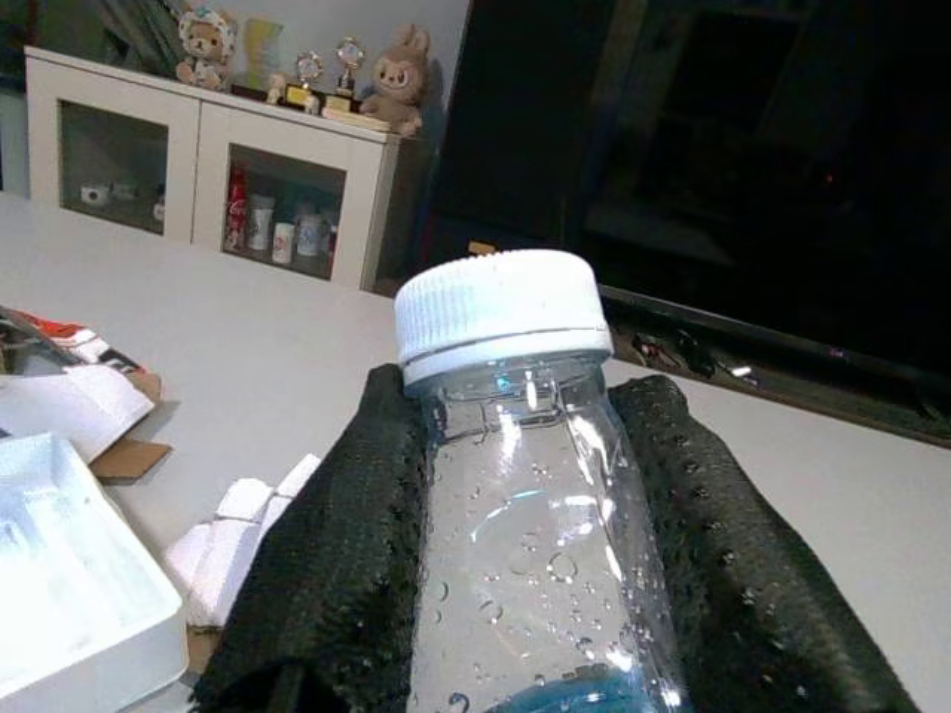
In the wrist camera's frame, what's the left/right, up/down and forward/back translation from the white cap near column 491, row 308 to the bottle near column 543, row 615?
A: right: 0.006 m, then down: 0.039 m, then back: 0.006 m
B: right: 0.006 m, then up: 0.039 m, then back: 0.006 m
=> A
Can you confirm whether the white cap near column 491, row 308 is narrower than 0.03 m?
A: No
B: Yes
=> B
